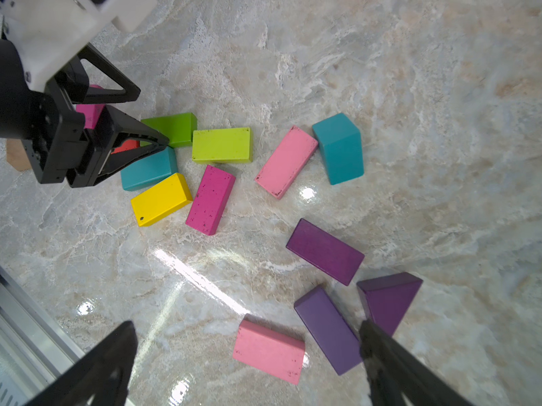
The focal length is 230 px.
1. As seen in the photo, which lies farther from the camera: the pink block near (269,351) or pixel (124,190)? Answer in JSON.
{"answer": "pixel (124,190)"}
2. What depth does the camera see pixel (259,356) at? Use meters. Answer in JSON.
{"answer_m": 0.201}
3. Distance of pixel (195,70) from the lens? Use meters. Answer in JSON.
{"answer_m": 0.244}
4. How far is pixel (113,221) from me, looking through this camera? Use meters. Answer in JSON.
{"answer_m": 0.247}
5. Looking at this photo, what's the depth of pixel (257,120)? Use meters. Answer in JSON.
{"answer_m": 0.233}
6. How far is pixel (113,221) to the pink block near (269,351)? Use meters. Answer in JSON.
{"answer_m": 0.212}
7. What depth would a depth sensor at the camera report for pixel (477,229)? Use meters. Answer in JSON.
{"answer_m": 0.201}
